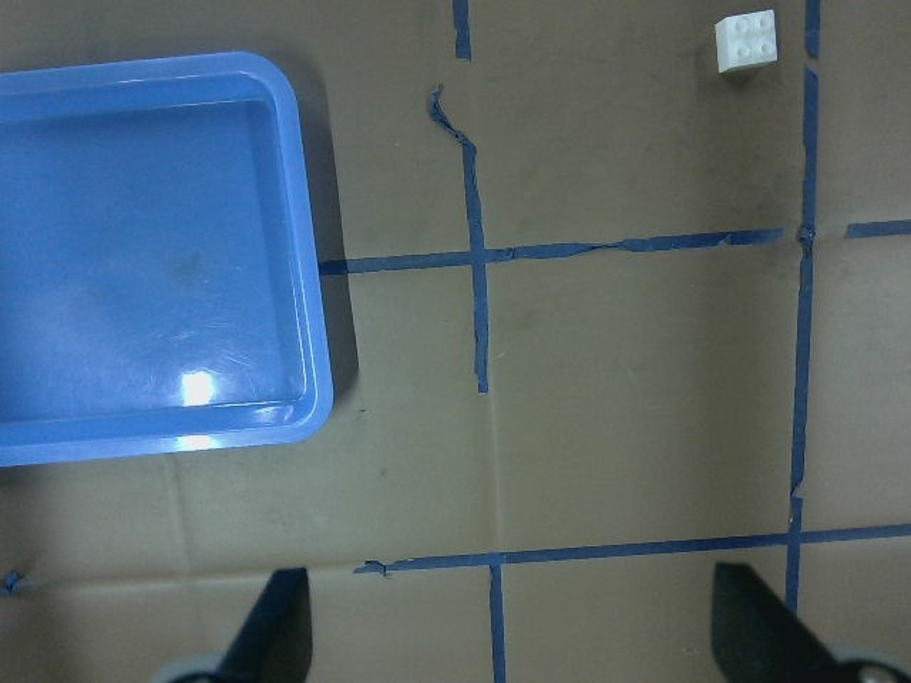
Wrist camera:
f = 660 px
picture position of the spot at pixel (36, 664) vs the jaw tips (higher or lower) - lower
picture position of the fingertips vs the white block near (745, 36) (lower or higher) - lower
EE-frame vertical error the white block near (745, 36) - up 9 inches
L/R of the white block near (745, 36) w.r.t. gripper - right
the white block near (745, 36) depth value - 17 inches
